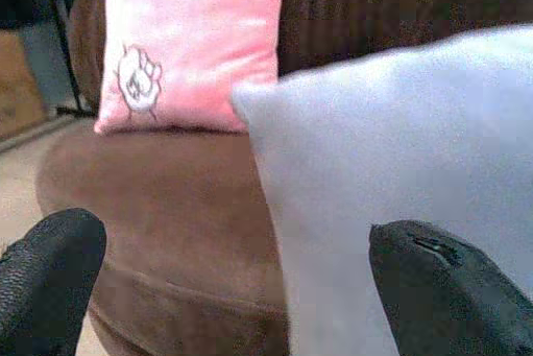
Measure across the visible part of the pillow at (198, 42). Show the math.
Real size ≈ 23.9 cm
Edges: (106, 42), (276, 42)
Size in pixels = 276 - 106 = 170 px
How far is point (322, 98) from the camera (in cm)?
25.6
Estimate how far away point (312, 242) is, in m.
0.265
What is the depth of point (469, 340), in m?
0.066
